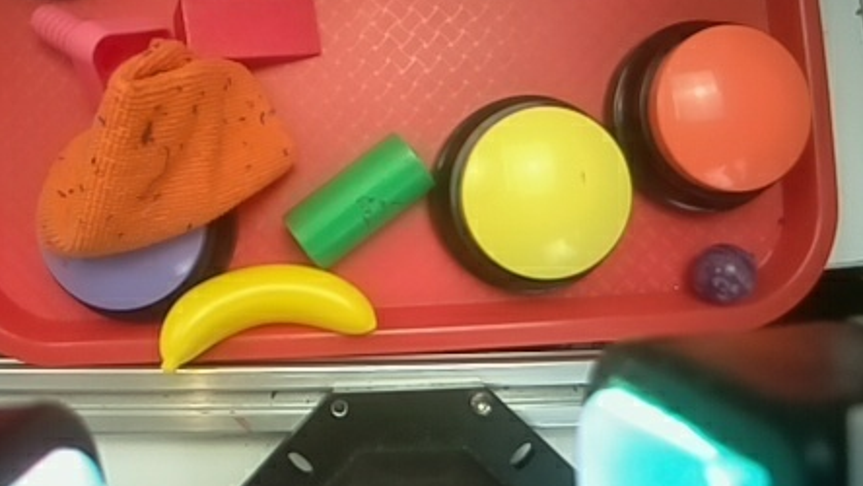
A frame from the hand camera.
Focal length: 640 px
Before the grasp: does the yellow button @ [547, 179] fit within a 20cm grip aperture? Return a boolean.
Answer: true
